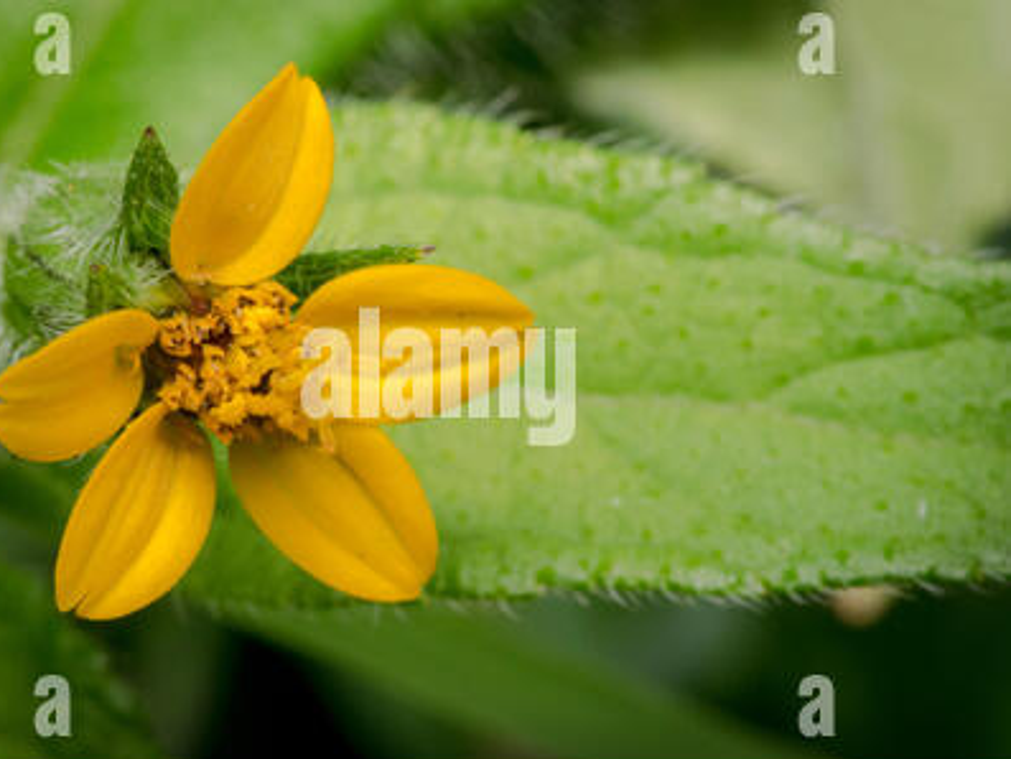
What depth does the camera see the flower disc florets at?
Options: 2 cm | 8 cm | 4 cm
8 cm
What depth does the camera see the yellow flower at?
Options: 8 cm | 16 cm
8 cm
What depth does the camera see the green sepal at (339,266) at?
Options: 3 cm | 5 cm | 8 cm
8 cm
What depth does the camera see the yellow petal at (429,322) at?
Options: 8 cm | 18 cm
8 cm
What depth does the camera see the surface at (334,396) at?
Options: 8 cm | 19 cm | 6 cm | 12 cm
8 cm
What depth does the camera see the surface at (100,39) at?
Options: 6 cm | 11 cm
11 cm
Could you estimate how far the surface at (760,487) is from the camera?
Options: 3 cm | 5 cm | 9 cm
9 cm
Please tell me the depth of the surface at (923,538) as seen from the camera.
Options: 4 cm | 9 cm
9 cm
